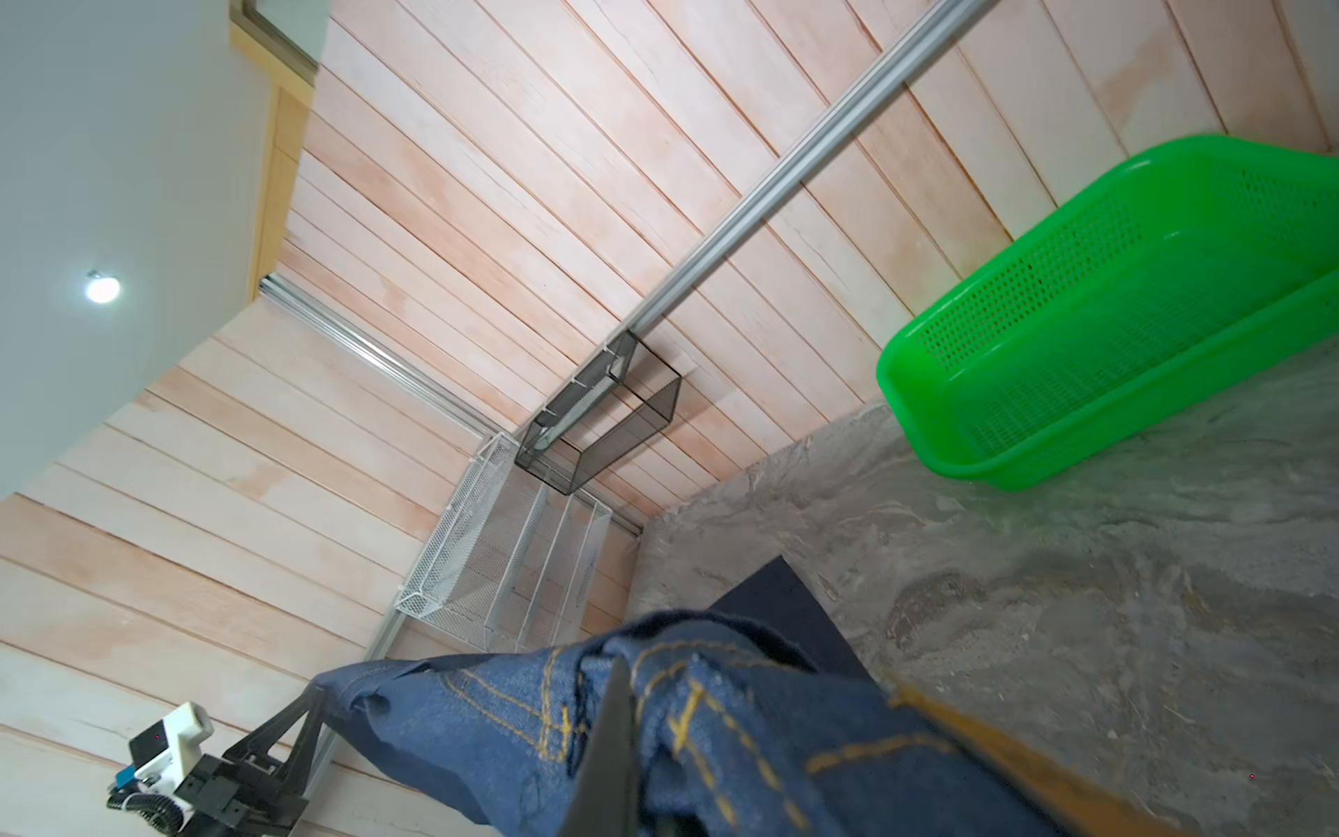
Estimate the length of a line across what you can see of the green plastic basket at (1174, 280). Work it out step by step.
True size ≈ 25.8 cm
Edges: (1072, 198), (1178, 410)
Size in the image = √((1178 - 1072)² + (410 - 198)²) = 237 px
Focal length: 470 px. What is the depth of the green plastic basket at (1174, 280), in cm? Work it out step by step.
Depth = focal length · true size / size in the image = 470 · 25.8 / 237 = 51.2 cm
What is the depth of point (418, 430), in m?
0.991
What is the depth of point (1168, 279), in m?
0.512
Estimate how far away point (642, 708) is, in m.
0.076
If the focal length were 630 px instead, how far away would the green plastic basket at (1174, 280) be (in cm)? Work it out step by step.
Depth = focal length · true size / size in the image = 630 · 25.8 / 237 = 68.6 cm
